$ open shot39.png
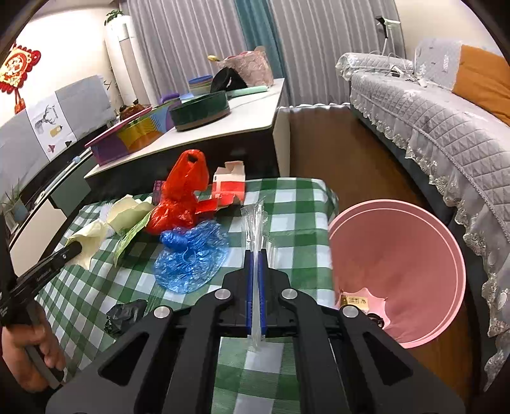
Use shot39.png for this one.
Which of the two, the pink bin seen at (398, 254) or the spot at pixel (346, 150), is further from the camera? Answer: The spot at pixel (346, 150).
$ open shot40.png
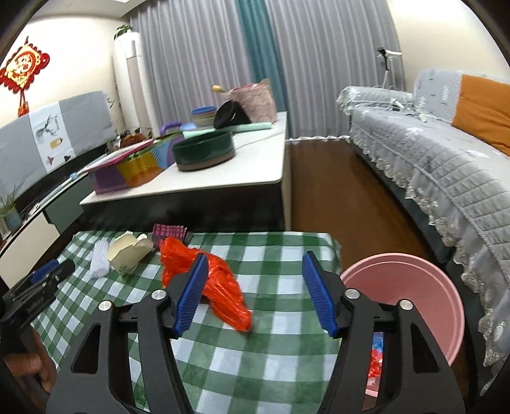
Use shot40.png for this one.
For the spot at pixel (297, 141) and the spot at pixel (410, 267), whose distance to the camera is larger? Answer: The spot at pixel (297, 141).
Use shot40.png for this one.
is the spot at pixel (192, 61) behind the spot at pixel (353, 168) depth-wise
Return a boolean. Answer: True
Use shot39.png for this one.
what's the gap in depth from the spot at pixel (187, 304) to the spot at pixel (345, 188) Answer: 22.3 inches.
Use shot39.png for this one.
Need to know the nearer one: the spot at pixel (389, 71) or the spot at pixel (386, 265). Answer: The spot at pixel (386, 265).
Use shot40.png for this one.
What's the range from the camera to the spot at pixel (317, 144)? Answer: 72.6 inches.
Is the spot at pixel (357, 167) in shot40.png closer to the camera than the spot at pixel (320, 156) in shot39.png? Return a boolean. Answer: False
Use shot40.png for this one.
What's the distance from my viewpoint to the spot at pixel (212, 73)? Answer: 68.8 inches.
